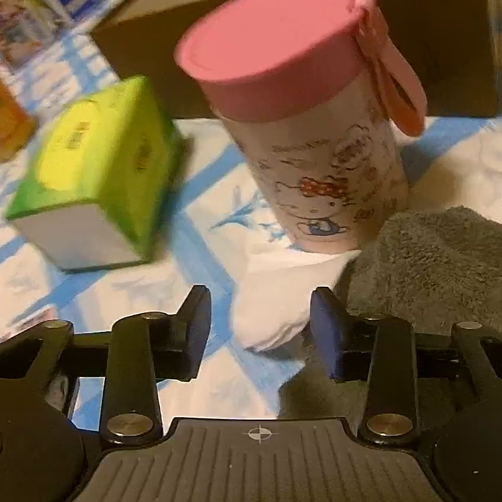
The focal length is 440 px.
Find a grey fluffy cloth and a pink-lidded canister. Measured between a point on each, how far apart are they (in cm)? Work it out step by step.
Grey fluffy cloth: at (432, 268), depth ≈ 16.7 cm
Pink-lidded canister: at (297, 63), depth ≈ 17.0 cm
Gap in the image plane ≈ 9.8 cm
Depth gap = 17.0 − 16.7 = 0.3 cm
Straight-line distance = √(gap in the image plane² + depth gap²) = √(9.8² + 0.3²) = 9.8 cm
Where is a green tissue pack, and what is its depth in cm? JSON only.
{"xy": [87, 201], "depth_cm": 27.0}
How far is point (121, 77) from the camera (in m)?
0.413
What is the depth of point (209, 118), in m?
0.404
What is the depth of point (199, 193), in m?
0.345
